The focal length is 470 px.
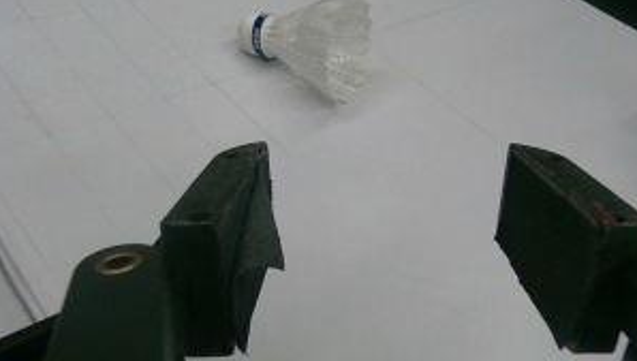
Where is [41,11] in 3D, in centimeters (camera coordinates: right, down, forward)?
(-17.0, -10.4, 31.0)

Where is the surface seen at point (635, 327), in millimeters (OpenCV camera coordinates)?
(54, 25, 72)

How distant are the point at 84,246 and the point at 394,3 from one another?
31.1 centimetres

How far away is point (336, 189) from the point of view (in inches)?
9.45

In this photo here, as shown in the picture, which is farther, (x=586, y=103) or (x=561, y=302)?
(x=586, y=103)

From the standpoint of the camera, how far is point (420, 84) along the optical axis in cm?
31.9

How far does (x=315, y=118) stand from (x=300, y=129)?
0.01 m

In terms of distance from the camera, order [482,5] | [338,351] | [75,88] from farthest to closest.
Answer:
[482,5] → [75,88] → [338,351]

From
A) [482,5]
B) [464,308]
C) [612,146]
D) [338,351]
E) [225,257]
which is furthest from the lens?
[482,5]

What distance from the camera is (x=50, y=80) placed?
0.27m

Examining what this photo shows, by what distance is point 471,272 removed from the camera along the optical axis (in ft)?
0.70

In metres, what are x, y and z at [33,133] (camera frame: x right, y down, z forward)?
(-0.137, -0.022, 0.239)

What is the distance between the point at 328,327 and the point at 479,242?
0.09 m

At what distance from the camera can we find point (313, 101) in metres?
0.29

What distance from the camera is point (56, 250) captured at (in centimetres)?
19.6

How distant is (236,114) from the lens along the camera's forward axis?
0.887 feet

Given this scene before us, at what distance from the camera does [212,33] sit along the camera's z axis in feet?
1.06

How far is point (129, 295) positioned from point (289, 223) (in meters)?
0.15

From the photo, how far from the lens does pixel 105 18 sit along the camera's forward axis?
316mm

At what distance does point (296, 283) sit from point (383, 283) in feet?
0.13

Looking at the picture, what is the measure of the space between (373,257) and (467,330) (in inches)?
2.08

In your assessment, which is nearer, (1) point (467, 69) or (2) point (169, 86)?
(2) point (169, 86)

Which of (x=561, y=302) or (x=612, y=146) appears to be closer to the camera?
(x=561, y=302)
